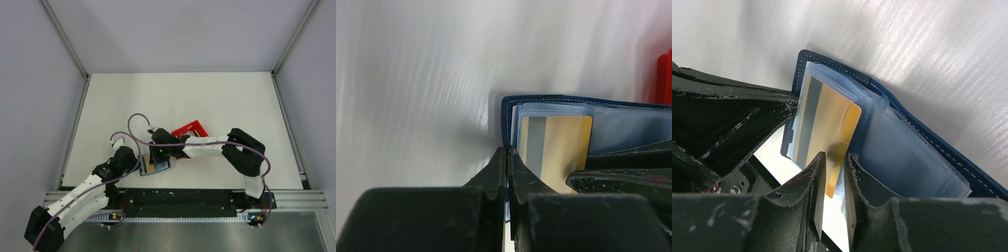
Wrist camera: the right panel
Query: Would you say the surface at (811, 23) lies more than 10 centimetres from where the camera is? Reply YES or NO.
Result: YES
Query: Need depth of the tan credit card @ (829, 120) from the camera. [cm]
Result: about 13.9 centimetres
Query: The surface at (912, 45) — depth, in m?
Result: about 0.119 metres
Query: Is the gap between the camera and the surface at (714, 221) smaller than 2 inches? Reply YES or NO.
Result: YES
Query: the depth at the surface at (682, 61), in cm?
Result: about 26.1 centimetres
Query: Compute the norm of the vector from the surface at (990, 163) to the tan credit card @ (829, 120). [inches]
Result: about 3.9 inches
